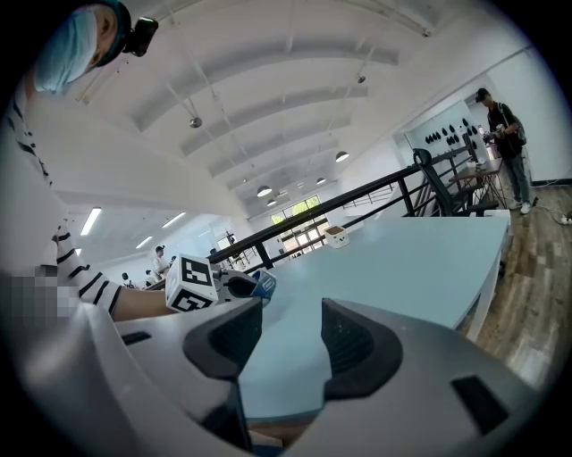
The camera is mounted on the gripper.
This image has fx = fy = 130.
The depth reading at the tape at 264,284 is 30 centimeters.
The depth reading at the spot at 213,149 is 323 centimeters.
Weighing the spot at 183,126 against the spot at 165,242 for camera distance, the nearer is the spot at 183,126.
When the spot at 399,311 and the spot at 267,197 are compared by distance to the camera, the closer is the spot at 399,311.
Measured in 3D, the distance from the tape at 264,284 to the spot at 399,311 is 30 centimeters.
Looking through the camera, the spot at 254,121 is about 295 centimeters away.
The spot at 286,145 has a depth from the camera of 440 centimeters.
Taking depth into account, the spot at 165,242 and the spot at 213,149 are 436 centimeters apart.
